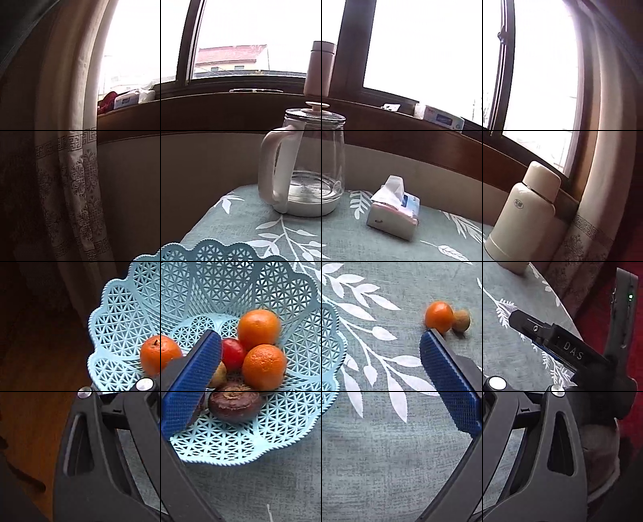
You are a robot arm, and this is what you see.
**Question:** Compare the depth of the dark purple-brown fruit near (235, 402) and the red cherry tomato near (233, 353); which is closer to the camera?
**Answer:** dark purple-brown fruit

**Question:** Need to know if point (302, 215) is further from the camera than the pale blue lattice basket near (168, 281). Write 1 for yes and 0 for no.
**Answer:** 1

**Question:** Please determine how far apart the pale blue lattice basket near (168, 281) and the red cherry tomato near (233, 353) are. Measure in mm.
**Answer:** 108

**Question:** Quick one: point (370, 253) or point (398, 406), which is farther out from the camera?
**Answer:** point (370, 253)

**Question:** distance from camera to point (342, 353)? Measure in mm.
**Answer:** 186

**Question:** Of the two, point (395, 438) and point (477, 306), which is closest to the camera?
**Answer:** point (395, 438)

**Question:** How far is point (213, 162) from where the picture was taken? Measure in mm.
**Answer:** 608

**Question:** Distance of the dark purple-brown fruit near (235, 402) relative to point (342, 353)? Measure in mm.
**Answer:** 91

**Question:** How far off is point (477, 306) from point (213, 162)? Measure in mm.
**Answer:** 701

